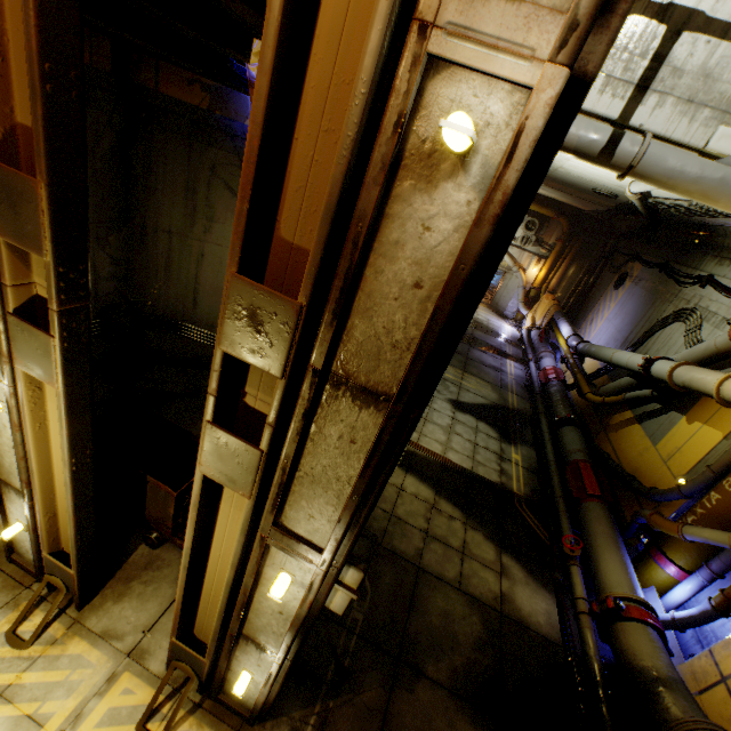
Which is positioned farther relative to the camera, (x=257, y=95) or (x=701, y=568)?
(x=701, y=568)

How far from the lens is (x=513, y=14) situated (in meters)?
1.23

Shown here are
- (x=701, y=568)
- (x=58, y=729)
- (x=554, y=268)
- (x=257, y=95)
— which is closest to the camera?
(x=257, y=95)

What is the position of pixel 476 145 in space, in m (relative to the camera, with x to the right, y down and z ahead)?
(0.44, -0.87, 1.44)

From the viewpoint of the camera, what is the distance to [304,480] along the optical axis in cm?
243

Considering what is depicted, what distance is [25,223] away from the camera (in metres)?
2.26

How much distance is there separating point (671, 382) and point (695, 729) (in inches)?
228

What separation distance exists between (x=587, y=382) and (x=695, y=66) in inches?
373

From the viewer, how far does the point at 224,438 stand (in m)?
2.39

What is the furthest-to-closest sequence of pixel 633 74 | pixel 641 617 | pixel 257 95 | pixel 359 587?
pixel 641 617, pixel 633 74, pixel 359 587, pixel 257 95

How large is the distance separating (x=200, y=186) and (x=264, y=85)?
5744 mm

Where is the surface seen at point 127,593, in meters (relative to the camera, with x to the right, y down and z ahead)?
(-3.03, 2.90, 4.66)

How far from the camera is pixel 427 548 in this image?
6.72 m

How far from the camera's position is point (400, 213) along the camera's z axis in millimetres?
1625

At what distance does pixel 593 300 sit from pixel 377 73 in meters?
19.8

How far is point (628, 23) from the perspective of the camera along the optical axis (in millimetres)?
5160

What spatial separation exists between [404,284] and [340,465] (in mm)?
1194

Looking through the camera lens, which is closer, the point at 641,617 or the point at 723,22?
the point at 723,22

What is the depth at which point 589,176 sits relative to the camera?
10164 mm

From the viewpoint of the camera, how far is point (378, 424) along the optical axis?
2.08 metres

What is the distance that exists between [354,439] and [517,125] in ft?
5.50

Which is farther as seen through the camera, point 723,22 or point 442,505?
point 442,505

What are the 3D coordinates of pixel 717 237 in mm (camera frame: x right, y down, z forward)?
(10025, -3656, 10398)
